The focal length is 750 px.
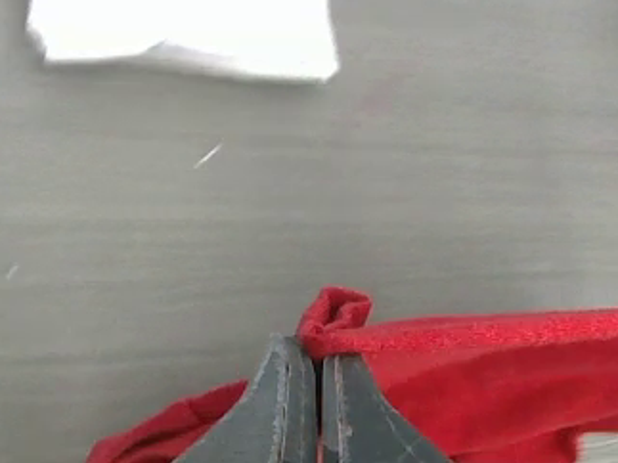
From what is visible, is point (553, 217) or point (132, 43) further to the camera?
point (553, 217)

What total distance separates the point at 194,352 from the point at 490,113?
0.348m

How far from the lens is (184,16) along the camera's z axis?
1.701ft

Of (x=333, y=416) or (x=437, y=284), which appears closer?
(x=333, y=416)

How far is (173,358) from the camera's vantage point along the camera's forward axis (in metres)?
0.509

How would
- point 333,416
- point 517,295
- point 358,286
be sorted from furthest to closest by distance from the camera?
point 517,295 → point 358,286 → point 333,416

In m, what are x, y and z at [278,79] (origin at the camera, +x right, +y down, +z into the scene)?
(-0.024, -0.120, 0.599)

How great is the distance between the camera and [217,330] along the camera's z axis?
0.527m

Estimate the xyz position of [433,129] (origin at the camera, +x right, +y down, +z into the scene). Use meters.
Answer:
(0.107, -0.088, 0.647)

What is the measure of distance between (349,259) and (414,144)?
123mm

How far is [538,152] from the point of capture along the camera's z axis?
0.688 metres

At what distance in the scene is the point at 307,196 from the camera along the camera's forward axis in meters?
0.582

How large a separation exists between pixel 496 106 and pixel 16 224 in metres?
0.421

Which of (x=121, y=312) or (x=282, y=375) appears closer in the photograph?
(x=282, y=375)

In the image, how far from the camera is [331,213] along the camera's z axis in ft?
1.924

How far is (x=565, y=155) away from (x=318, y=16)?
0.927 feet

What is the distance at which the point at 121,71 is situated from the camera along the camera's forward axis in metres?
0.550

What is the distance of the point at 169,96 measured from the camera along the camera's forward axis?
0.559 m

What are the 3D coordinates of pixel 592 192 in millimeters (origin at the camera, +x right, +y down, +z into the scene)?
(268, -37, 702)

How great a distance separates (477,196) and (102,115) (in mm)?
316

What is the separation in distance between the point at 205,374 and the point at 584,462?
1.098 feet

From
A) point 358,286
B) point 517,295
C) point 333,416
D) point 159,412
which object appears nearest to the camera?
point 333,416

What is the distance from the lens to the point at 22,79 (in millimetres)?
520
